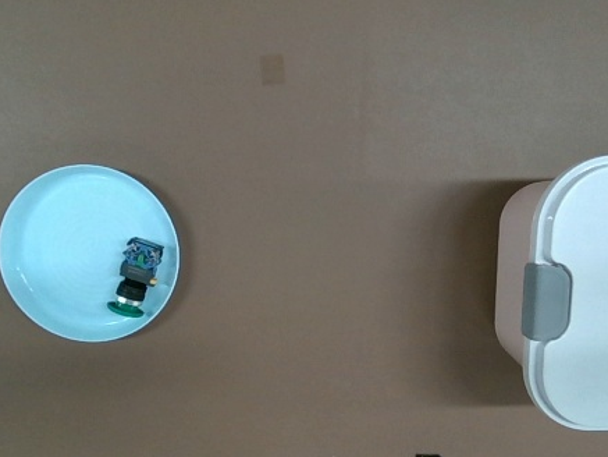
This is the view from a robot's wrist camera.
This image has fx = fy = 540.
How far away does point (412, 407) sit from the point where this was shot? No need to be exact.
Looks like 61 cm.

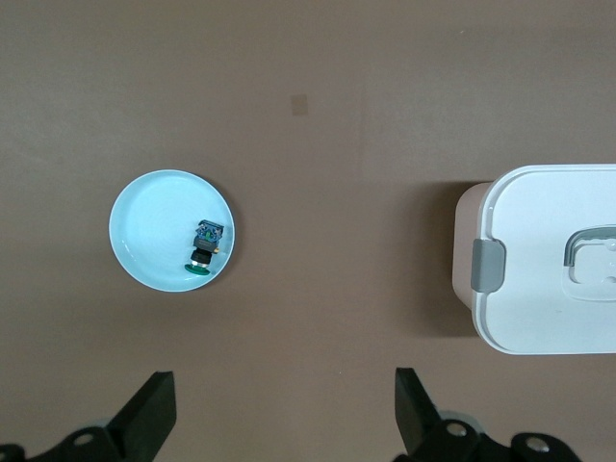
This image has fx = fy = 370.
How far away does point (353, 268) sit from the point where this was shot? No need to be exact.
Looks like 60 cm.

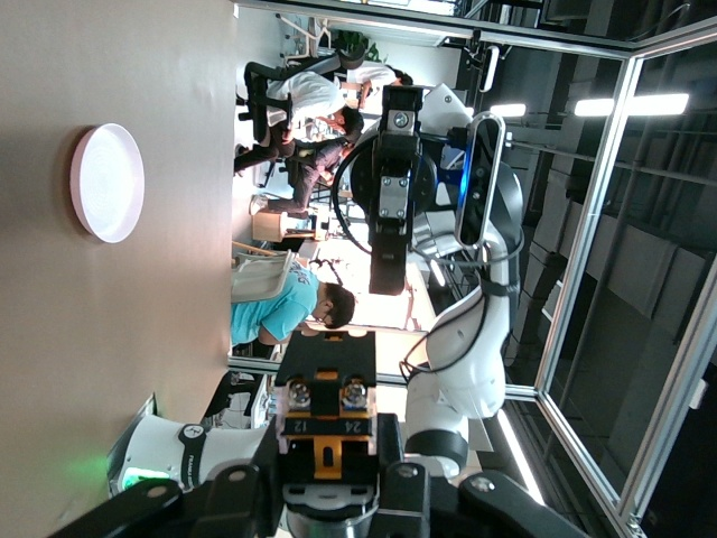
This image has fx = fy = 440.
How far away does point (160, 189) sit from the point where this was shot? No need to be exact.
Looks like 89 cm.

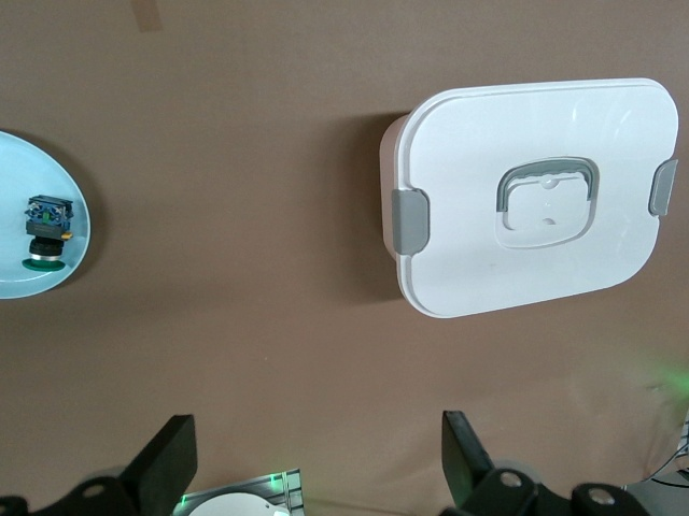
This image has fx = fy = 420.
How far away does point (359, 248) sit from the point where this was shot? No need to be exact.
Looks like 57 cm.

